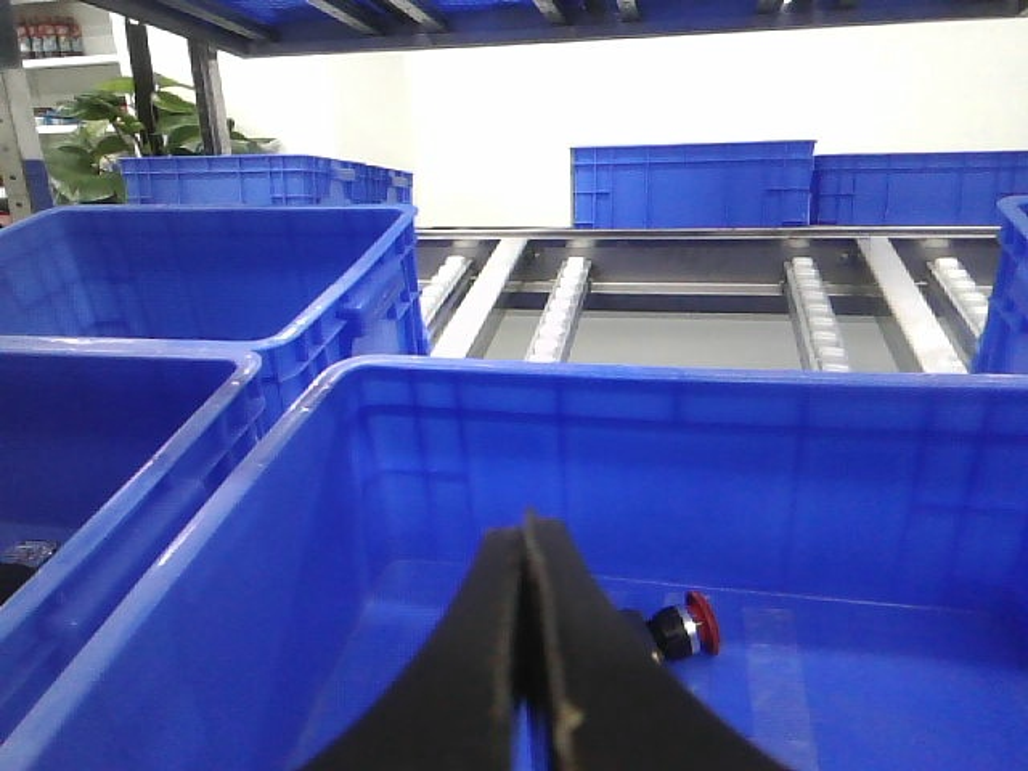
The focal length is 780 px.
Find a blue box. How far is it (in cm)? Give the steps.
Pixel: (747, 183)
Edge pixels: (574, 186), (810, 183)
Apparent size = √((810 − 574)² + (186 − 183)²) = 236 px
Physical size ≈ 36.6 cm
Distance = focal length × physical size ÷ apparent size = 780 × 36.6 ÷ 236 = 121.0 cm
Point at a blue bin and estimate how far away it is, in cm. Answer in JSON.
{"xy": [326, 305], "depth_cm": 56.2}
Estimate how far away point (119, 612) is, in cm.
30.9
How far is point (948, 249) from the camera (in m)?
0.920
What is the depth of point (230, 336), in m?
0.878
